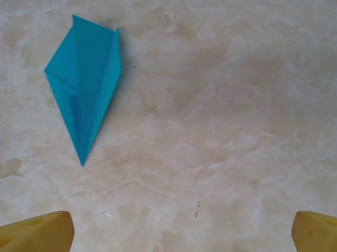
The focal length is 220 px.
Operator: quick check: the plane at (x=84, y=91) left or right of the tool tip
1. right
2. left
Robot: 2
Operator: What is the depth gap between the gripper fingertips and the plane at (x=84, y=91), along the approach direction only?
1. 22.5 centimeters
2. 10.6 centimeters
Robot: 1
